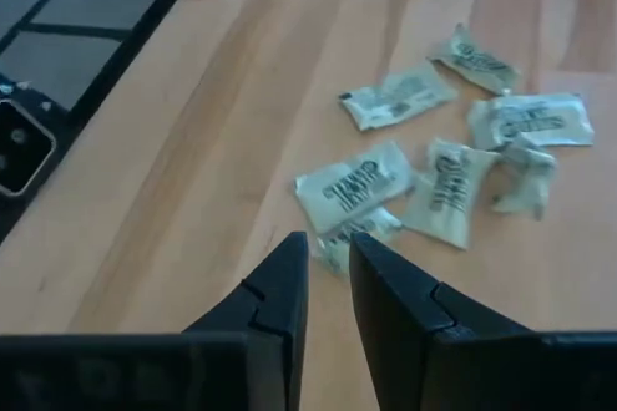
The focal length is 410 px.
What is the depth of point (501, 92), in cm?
23.1
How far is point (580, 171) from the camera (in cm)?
20.1
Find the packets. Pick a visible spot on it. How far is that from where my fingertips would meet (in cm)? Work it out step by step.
Where the fingertips would meet: at (336, 253), depth: about 10.9 cm
Packets: at (449, 176), depth: about 20.4 cm
Ahead = object depth - fingertip depth = 20.4 - 10.9 = 9.5 cm
Right of the fingertips: about 6.6 cm
Down from the fingertips: about -2.3 cm
Total distance = sqrt(ahead^2 + right^2 + down^2) = sqrt(9.5^2 + 6.6^2 + (-2.3)^2) = 11.8 cm
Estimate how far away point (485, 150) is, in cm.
21.2
